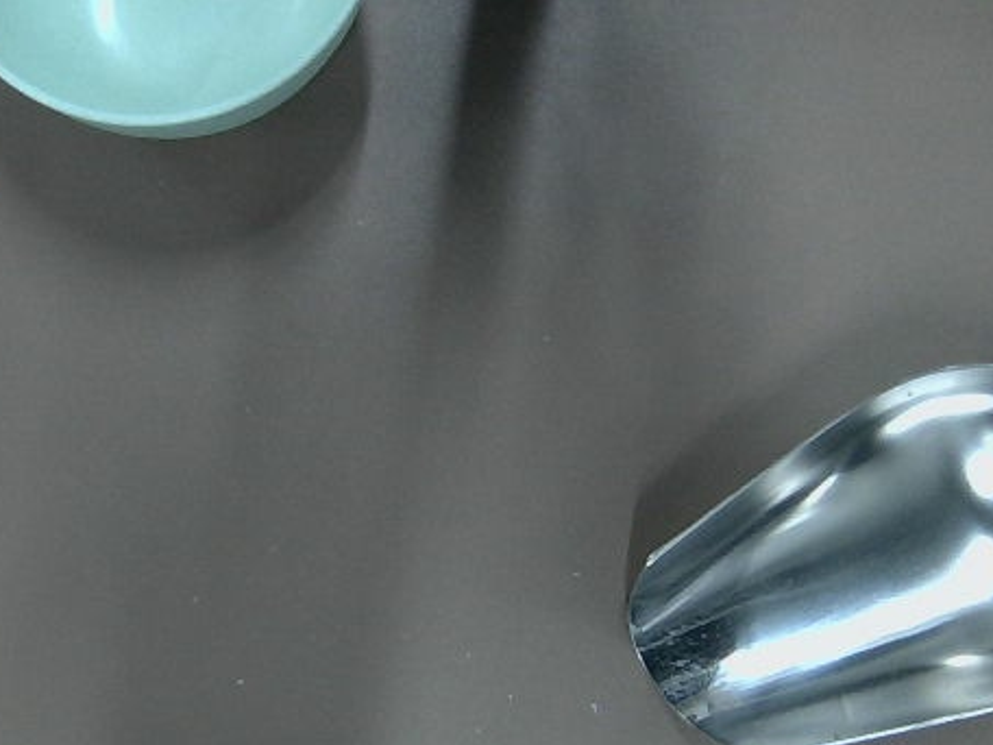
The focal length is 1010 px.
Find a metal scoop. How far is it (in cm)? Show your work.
Pixel: (878, 571)
Opposite edges: (836, 419), (902, 732)
Apparent size = √((902 − 836)² + (732 − 419)²) = 320 px
Actual size ≈ 9.6 cm
Distance = focal length × actual size ÷ apparent size = 1010 × 9.6 ÷ 320 = 30.3 cm
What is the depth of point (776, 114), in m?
0.334
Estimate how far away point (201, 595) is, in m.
0.329
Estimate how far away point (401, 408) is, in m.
0.332
